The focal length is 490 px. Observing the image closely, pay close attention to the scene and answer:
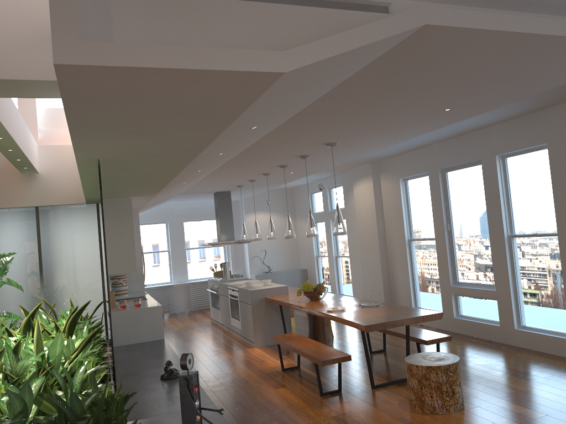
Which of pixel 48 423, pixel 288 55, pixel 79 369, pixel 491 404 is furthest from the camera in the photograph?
pixel 491 404

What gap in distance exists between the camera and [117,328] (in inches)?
246

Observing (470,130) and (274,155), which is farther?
(470,130)

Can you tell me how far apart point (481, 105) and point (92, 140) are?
305 centimetres

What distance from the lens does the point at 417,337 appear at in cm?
521

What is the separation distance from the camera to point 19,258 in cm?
650

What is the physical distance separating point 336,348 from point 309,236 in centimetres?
181

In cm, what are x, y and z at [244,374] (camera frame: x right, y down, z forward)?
(-45, 191, 578)

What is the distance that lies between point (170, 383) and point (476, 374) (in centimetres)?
304

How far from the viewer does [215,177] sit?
722 cm

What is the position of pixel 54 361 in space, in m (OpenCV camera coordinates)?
(-1.71, 1.12, 3.66)

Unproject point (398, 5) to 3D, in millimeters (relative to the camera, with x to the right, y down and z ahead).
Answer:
(572, -1023, 2422)

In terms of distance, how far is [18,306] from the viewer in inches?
254

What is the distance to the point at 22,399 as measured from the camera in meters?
2.73

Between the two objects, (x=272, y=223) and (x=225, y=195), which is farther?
(x=225, y=195)

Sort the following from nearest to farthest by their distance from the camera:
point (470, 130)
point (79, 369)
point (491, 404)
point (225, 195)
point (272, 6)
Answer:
point (272, 6), point (79, 369), point (491, 404), point (470, 130), point (225, 195)

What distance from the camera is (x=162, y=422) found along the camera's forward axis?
11.2 feet

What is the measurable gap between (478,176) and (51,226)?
18.9 ft

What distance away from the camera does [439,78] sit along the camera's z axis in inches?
127

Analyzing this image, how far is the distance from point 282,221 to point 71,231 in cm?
601

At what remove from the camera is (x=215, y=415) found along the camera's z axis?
344 cm

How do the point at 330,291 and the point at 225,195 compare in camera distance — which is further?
the point at 330,291

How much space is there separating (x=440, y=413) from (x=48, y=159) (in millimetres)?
5696
